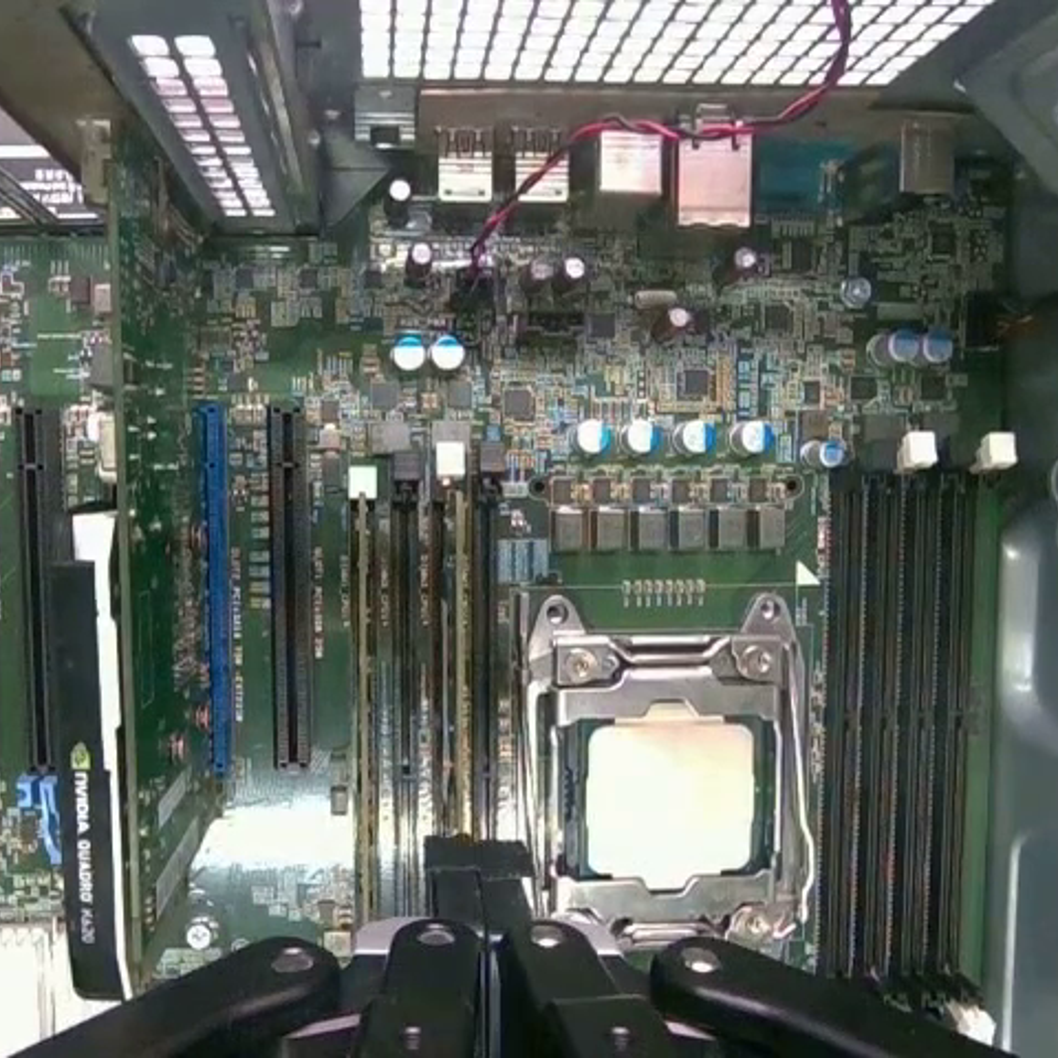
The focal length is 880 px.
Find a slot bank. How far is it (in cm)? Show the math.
Position in the image: (895, 706)
Opposite edges: (825, 718), (968, 726)
Span in the image = √((968 − 825)² + (726 − 718)²) = 143 px
True span ≈ 3.8 cm
Depth = focal length × true span / span in the image = 880 × 3.8 / 143 = 23.4 cm
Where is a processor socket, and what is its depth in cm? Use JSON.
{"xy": [666, 796], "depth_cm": 22.2}
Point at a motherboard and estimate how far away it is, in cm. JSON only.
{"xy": [267, 351], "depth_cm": 21.8}
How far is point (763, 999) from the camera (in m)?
0.099
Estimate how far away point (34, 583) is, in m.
0.214
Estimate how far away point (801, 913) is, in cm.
22.9
